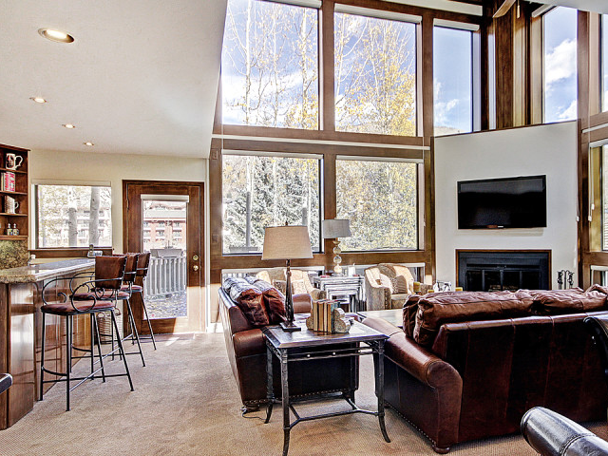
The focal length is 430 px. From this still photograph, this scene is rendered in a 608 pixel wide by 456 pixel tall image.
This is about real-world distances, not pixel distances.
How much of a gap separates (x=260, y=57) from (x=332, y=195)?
2388 millimetres

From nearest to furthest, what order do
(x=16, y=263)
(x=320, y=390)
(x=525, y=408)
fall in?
1. (x=525, y=408)
2. (x=320, y=390)
3. (x=16, y=263)

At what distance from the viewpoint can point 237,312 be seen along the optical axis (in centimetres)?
333

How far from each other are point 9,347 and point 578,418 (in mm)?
3771

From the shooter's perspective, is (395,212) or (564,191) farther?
(395,212)

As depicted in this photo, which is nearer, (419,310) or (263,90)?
(419,310)

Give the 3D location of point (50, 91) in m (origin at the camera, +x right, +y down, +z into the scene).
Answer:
(-1.81, -0.98, 3.24)

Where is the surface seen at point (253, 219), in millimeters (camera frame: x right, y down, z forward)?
(-745, -118, 6513)

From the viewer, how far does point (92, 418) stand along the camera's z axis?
3151 millimetres

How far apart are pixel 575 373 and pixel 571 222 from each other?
158 inches

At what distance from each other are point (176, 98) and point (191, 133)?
1174 mm

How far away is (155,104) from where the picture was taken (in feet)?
11.8

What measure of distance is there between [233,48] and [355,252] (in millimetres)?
3615

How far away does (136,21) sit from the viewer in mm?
2236

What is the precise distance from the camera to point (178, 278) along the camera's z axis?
6007 mm

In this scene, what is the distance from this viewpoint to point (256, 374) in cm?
318

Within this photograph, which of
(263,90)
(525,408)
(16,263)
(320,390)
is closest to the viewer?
(525,408)

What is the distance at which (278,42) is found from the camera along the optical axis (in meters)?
6.84

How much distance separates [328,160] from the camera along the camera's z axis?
676 cm

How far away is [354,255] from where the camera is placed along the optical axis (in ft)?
22.1

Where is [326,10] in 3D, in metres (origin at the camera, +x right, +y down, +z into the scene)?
(0.36, -3.43, 6.88)

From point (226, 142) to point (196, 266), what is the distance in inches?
71.8

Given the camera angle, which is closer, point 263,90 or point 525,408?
point 525,408
